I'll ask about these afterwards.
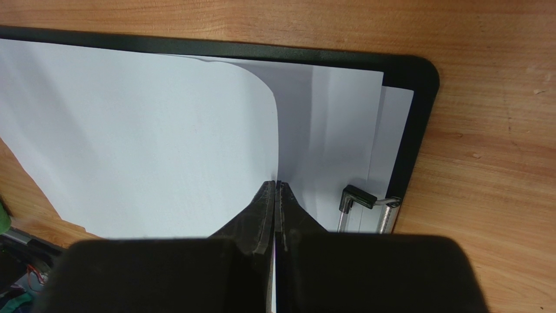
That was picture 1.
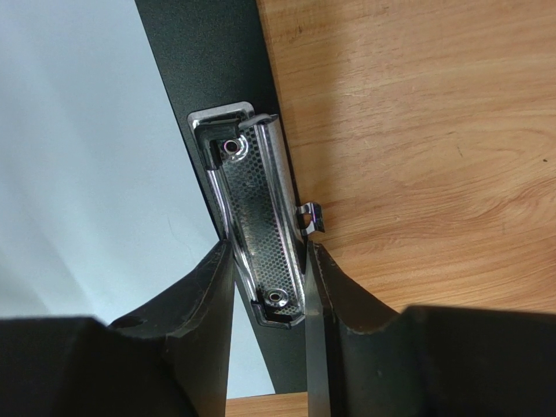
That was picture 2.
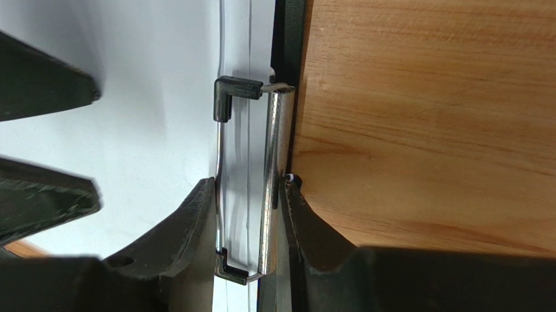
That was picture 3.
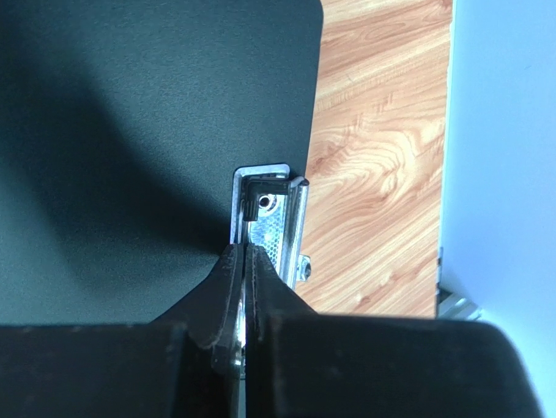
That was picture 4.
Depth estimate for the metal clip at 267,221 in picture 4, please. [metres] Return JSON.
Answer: {"result_m": 0.149}
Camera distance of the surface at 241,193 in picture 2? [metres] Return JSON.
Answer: {"result_m": 0.135}
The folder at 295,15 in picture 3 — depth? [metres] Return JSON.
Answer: {"result_m": 0.120}
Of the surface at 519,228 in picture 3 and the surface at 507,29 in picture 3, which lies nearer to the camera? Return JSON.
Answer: {"result": "surface at 507,29 in picture 3"}
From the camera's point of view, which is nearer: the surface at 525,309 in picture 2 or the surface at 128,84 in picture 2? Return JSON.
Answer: {"result": "surface at 128,84 in picture 2"}
